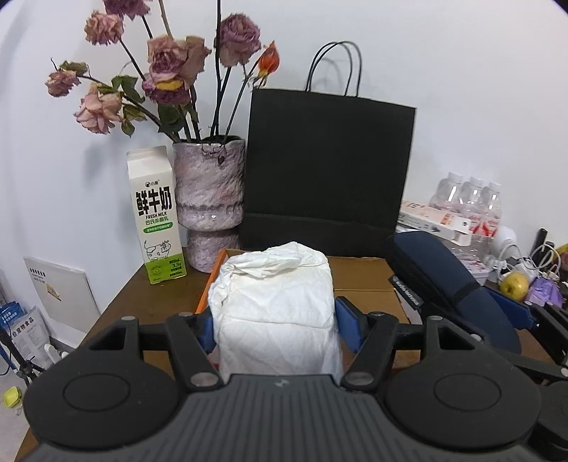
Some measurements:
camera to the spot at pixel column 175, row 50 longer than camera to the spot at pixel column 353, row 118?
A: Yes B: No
B
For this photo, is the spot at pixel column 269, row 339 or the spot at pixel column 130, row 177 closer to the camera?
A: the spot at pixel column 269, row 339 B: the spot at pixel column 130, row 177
A
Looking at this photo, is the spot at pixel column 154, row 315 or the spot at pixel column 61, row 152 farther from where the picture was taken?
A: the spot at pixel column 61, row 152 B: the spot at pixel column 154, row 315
A
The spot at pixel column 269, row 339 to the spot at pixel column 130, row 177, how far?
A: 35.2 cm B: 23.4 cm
A
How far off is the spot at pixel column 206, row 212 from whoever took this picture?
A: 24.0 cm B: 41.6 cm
B
